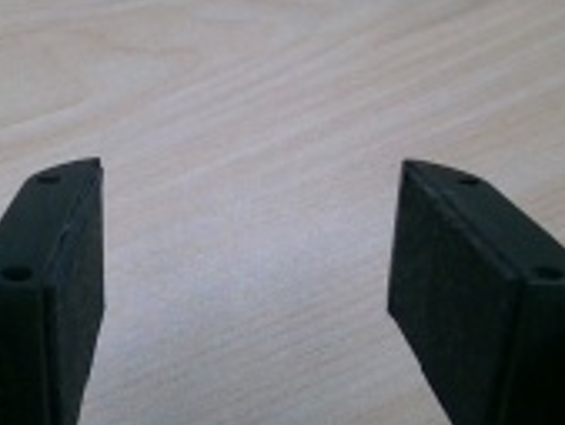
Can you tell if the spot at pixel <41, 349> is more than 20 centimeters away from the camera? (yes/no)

no

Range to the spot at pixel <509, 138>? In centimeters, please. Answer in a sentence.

Its depth is about 18.6 centimeters.

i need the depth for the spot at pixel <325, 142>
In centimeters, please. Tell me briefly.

About 17.8 centimeters.

